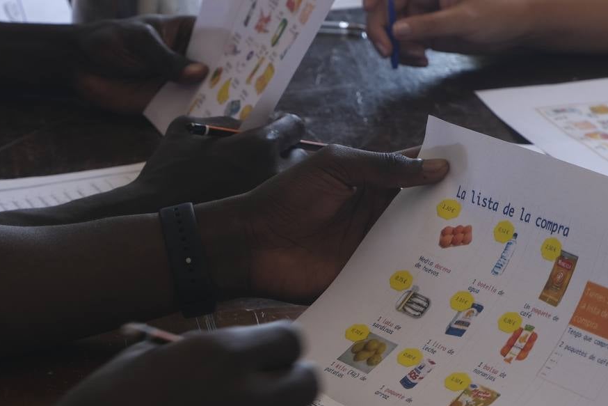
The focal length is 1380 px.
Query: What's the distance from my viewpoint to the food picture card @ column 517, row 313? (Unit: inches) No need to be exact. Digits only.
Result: 32
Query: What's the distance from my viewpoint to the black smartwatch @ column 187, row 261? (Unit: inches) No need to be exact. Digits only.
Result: 35
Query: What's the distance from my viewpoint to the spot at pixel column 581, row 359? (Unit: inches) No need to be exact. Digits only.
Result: 31
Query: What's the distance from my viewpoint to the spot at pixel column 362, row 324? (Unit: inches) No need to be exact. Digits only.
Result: 34
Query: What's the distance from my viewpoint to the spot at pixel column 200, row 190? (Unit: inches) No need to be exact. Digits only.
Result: 39
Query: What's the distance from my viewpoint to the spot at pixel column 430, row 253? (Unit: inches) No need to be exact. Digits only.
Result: 34
